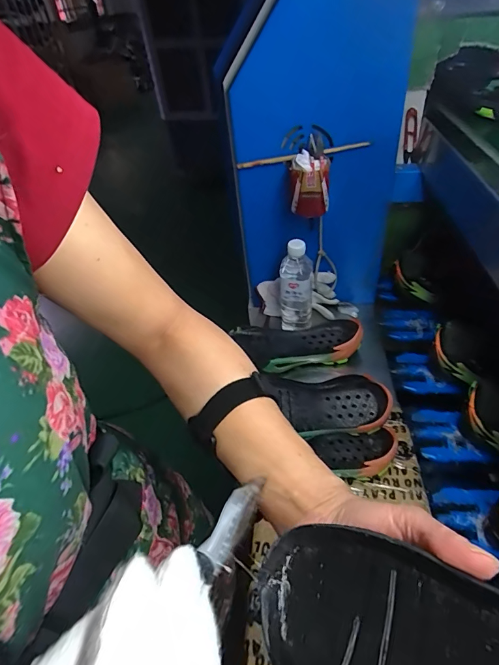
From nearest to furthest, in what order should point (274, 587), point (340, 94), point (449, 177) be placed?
point (274, 587) → point (449, 177) → point (340, 94)

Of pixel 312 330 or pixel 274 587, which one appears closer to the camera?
pixel 274 587

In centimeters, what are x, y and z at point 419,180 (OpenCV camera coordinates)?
(30.3, -27.0, 65.5)

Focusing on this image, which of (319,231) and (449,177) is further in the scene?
(319,231)

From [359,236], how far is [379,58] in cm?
35.1

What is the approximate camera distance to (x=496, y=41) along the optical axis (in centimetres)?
57.2

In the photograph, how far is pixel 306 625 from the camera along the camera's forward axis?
0.716 feet

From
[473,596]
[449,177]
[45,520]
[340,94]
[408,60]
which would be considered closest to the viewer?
[473,596]

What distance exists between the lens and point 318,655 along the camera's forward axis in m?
0.206

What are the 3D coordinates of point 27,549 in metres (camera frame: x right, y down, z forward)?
(-0.098, 0.096, 0.190)

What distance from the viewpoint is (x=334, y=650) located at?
0.668 feet

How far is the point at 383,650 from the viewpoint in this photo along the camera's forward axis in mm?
191

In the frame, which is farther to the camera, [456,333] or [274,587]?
[456,333]

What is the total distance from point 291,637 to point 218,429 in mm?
140

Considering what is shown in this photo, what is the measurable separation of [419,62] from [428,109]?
122 millimetres

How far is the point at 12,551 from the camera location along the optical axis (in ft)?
0.598

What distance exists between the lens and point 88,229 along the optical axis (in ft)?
0.839

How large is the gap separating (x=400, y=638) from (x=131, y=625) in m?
0.125

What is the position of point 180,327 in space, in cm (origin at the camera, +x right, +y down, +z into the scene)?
(-5.8, -0.6, 35.1)

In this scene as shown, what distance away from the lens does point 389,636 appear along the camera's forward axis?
0.636ft

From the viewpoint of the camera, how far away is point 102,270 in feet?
0.893

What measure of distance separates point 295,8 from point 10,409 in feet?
2.775

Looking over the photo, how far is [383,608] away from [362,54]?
774 millimetres
